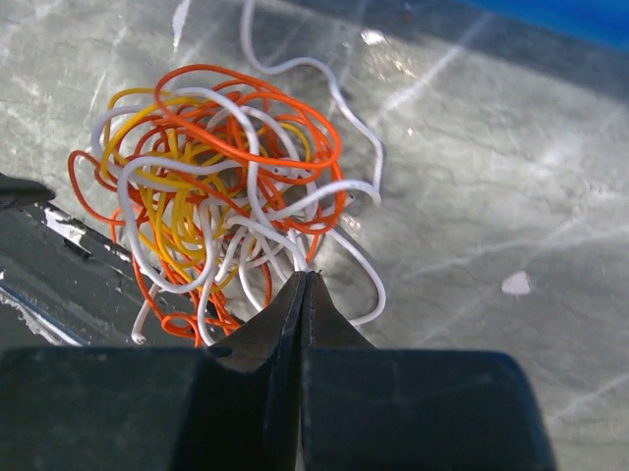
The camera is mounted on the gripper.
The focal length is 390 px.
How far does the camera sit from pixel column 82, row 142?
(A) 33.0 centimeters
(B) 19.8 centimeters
B
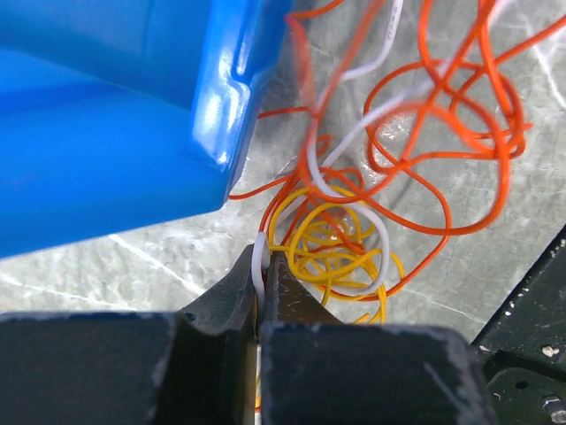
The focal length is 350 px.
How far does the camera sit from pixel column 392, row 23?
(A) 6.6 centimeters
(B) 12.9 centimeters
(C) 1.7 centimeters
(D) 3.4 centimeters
B
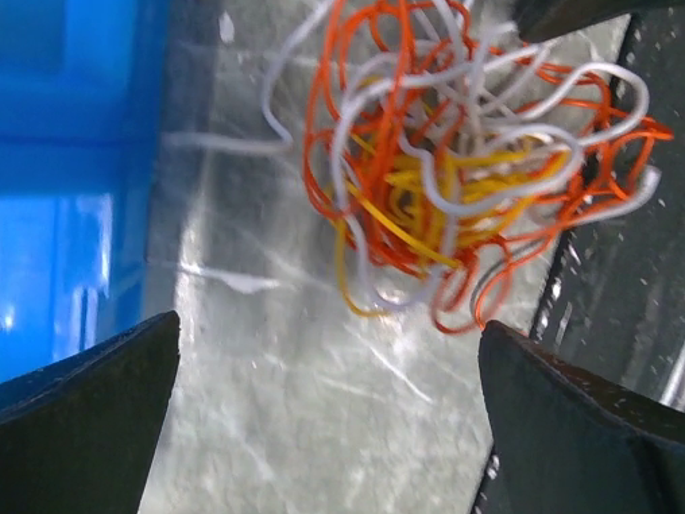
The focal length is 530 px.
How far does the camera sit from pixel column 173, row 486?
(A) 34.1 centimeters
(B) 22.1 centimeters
B
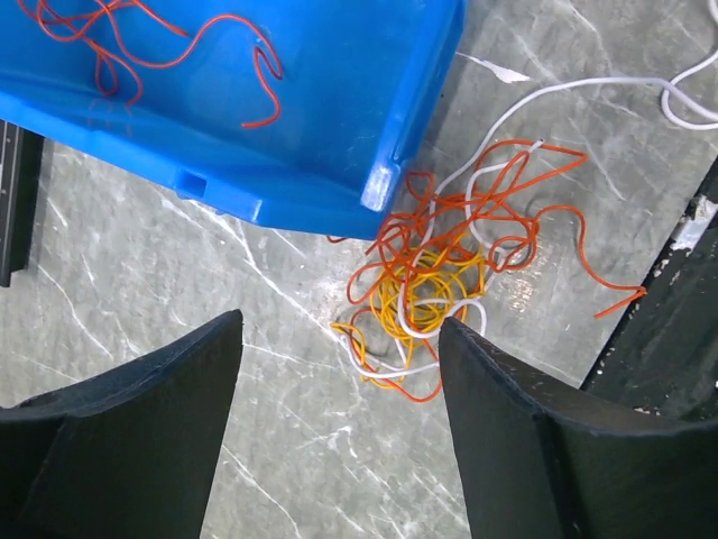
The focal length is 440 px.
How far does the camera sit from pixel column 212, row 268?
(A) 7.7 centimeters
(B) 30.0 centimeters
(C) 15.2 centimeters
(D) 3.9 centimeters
B
